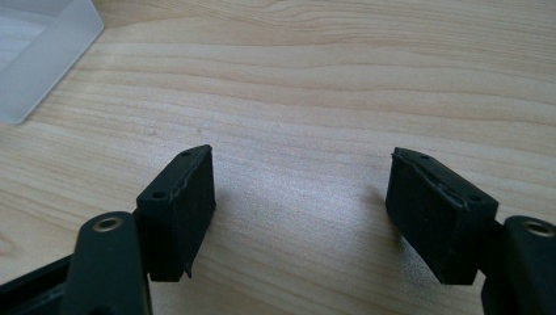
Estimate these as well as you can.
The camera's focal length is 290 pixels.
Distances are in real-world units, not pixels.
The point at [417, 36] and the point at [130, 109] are 0.149 metres apart.
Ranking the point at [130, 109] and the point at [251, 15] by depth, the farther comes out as the point at [251, 15].
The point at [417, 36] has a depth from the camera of 0.152 metres.
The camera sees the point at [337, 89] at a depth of 0.133 metres.
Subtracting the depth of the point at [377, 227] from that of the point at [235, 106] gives 0.025 metres.
